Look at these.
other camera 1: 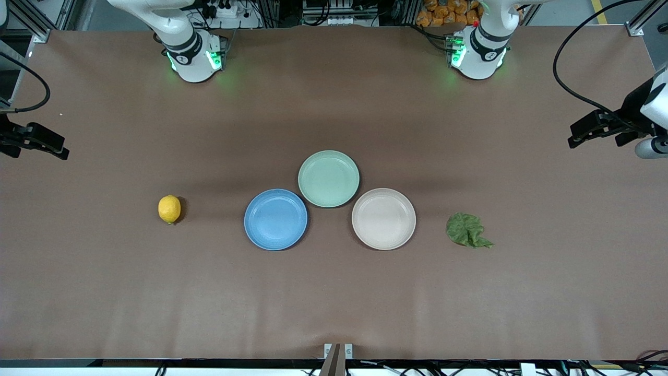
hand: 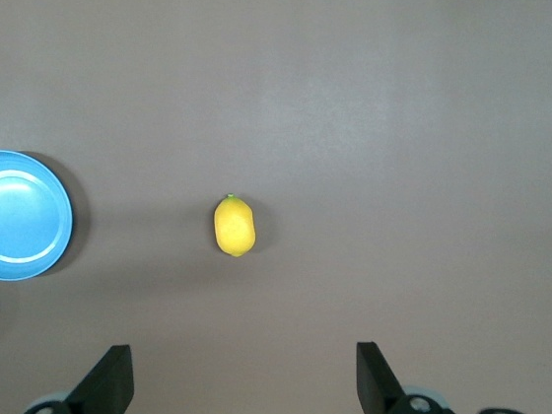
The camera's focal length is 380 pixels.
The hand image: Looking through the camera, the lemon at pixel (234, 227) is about 54 cm away.
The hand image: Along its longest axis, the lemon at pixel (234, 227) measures 9 cm.
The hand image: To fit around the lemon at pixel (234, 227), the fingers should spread 6 cm.
